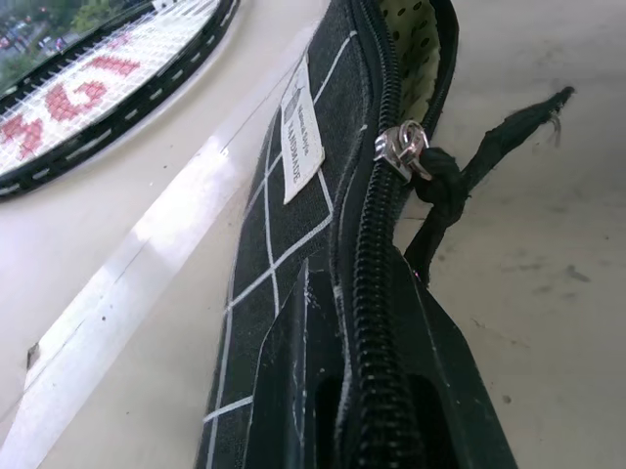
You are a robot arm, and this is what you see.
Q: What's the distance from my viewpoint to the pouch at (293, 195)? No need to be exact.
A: Around 5 in.
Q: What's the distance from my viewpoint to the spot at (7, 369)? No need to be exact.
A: Around 8 in.
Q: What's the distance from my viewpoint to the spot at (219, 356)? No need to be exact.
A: Around 6 in.
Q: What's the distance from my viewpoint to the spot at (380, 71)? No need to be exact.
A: Around 4 in.
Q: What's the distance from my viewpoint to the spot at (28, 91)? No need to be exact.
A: Around 17 in.
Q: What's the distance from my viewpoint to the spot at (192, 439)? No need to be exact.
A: Around 6 in.
